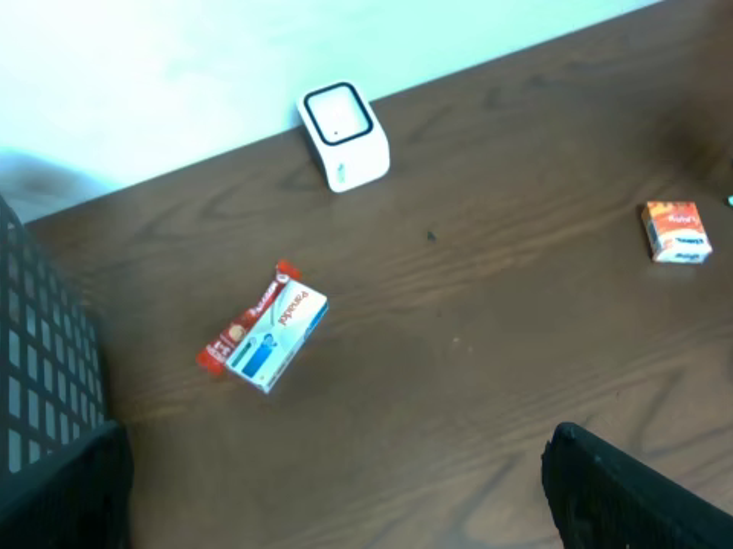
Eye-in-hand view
Input: Give the depth of the point at [405, 227] relative to the camera.
Output: 24.8 inches.
Input: In this picture, how far from the camera is the point at [579, 221]?
Output: 24.7 inches.
Input: Depth estimate for the point at [593, 284], please.
Output: 22.7 inches.
Input: camera to the point at [559, 171] distance pls
Output: 26.4 inches.
